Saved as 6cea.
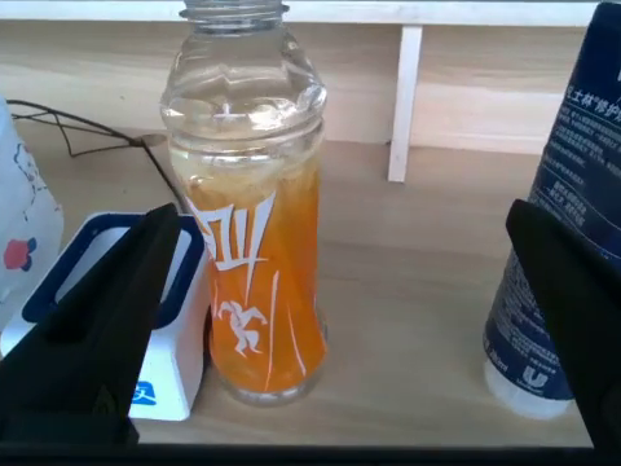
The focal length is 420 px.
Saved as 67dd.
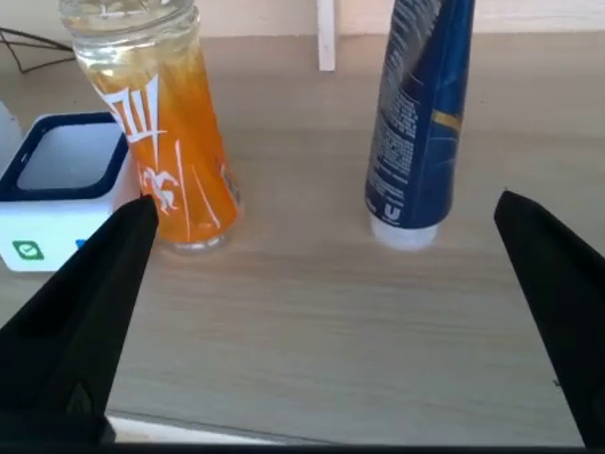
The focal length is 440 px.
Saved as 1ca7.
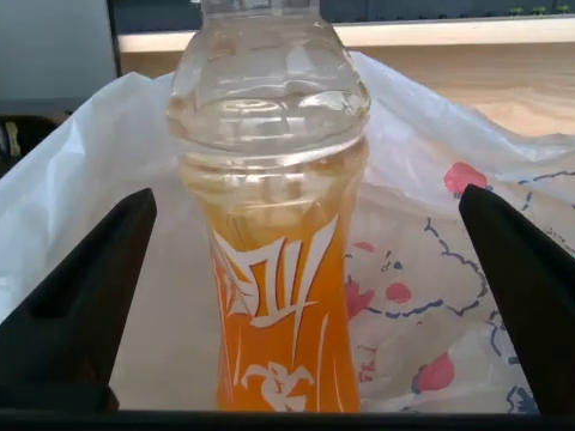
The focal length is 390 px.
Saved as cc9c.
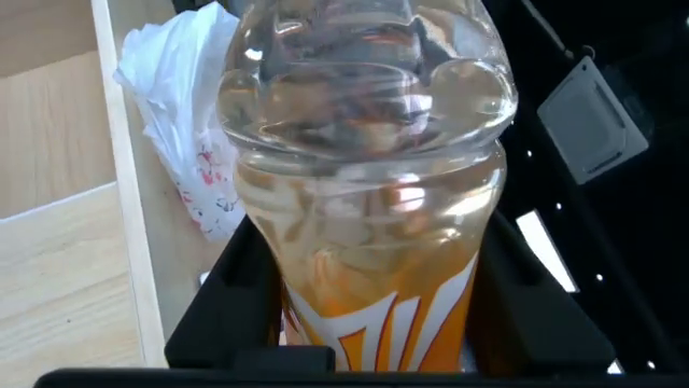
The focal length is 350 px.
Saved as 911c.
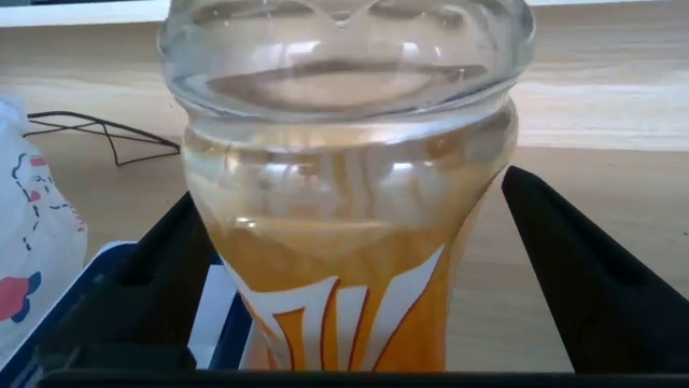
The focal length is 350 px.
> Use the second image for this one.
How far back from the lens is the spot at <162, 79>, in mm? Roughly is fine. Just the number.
222
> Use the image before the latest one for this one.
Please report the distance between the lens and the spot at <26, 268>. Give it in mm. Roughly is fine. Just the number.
285
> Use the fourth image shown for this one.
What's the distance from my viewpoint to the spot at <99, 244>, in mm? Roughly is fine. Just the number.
283
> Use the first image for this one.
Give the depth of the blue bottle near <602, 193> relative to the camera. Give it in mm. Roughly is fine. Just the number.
166
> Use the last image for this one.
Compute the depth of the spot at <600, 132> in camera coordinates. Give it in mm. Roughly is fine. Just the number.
372
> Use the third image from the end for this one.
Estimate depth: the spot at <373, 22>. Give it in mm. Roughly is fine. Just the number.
434
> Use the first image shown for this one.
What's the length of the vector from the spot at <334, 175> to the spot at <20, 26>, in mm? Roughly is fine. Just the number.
489
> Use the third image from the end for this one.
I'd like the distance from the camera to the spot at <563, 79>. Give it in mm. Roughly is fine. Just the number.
439
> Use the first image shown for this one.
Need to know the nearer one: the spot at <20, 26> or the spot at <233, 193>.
spot at <233, 193>
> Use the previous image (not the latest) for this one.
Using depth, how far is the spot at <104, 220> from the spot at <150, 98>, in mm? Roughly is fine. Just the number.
108
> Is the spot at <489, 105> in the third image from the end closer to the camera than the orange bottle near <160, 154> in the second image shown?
No.
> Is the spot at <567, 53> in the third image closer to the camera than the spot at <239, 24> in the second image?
Yes.
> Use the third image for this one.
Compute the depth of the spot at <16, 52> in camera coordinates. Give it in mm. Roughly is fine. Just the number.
422
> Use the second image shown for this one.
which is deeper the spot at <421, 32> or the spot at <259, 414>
spot at <259, 414>
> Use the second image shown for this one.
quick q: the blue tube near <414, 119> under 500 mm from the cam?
Yes.
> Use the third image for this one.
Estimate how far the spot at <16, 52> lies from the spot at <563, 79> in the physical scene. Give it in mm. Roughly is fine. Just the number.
608
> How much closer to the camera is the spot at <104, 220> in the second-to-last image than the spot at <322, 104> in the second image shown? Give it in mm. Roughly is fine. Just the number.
135
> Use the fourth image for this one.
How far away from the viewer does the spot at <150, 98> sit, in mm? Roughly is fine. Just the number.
286
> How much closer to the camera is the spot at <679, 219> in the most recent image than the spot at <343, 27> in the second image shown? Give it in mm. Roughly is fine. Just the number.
260
